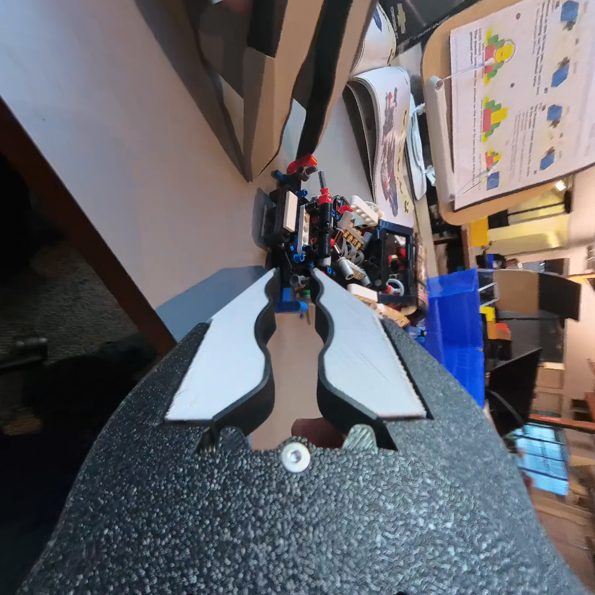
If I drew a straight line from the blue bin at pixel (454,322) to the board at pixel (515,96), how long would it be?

0.475 metres.

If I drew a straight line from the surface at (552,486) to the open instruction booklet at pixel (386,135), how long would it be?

7.107 metres.

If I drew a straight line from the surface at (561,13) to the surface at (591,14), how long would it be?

0.050 metres.

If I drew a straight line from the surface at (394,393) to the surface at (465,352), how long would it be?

0.682 metres.

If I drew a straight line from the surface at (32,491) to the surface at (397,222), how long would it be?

0.518 metres.

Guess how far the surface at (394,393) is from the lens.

0.069 metres.

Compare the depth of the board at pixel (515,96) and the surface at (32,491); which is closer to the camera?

The surface at (32,491).

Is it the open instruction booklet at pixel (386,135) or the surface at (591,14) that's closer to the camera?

The open instruction booklet at pixel (386,135).

